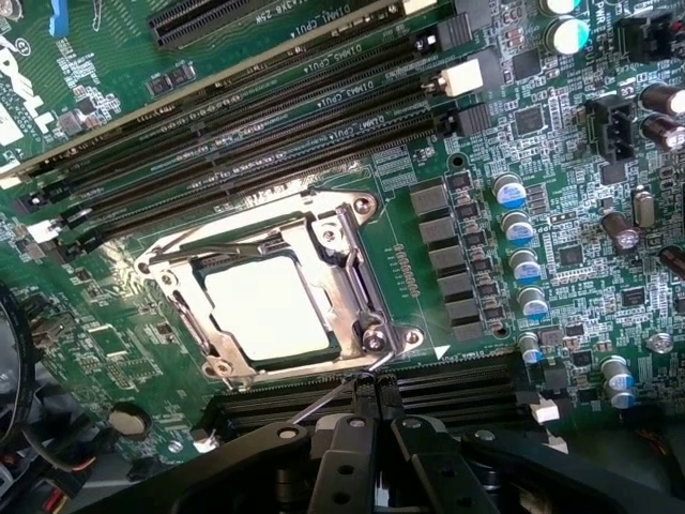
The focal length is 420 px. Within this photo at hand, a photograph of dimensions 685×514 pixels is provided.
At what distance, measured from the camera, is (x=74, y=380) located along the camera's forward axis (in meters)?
0.218

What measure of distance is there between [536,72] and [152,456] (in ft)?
0.860

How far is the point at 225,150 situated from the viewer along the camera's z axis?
136 millimetres

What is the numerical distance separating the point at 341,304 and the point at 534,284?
66 mm

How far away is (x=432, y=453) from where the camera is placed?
0.089 meters

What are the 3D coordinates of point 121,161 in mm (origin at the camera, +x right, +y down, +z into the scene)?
(-76, -35, 145)

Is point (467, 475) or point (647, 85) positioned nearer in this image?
point (467, 475)

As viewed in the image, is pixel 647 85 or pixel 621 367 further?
pixel 621 367

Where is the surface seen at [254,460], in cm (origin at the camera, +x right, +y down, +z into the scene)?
(-1.9, 4.2, 8.8)

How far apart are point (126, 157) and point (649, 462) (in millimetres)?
216

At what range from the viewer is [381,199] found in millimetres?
137

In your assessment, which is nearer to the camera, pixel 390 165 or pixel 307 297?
pixel 390 165

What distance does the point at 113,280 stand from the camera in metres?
0.176

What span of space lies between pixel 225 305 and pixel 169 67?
0.084 m

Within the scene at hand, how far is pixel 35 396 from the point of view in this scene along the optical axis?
24.6 cm

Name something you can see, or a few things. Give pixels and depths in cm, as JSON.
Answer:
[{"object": "cpu", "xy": [267, 308], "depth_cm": 15.8}]

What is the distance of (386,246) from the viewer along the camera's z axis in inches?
5.69

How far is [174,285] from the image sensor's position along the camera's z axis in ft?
0.531
